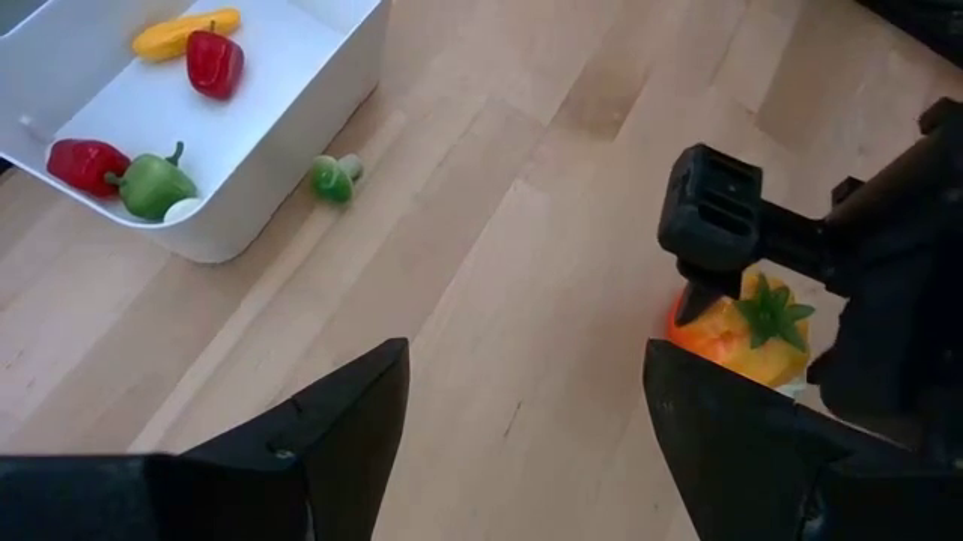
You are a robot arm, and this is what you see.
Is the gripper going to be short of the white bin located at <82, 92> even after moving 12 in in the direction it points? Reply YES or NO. NO
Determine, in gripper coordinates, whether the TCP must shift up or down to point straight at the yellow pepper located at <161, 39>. Up
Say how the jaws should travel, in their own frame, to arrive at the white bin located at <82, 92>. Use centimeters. Left 24.3 cm, then up 6.0 cm, then forward 19.9 cm
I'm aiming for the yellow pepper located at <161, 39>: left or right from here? Left
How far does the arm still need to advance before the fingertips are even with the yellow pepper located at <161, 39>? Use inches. About 8.7 in
